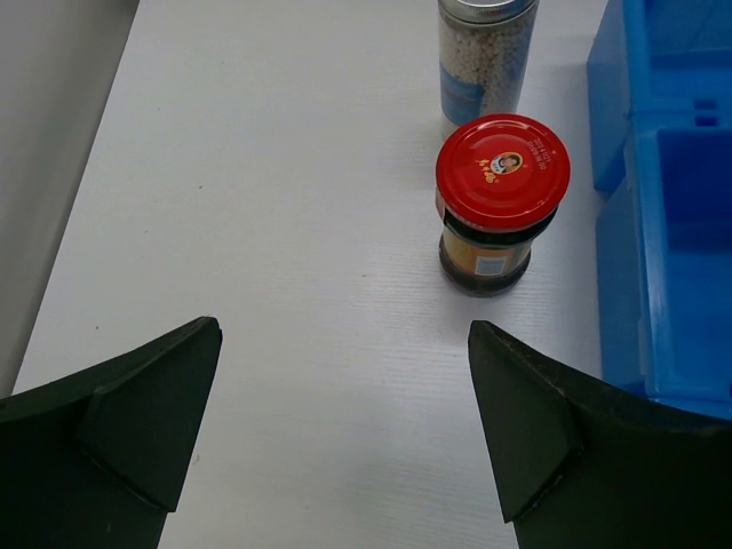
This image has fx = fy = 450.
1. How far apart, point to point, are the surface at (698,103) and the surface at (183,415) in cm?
29.3 centimeters
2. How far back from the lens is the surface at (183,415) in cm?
12.3 centimeters
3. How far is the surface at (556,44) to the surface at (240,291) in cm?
35.4 centimeters
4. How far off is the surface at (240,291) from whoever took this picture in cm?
38.1 centimeters
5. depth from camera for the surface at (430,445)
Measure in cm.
31.6 centimeters
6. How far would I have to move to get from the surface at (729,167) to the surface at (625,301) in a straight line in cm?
9.9 centimeters
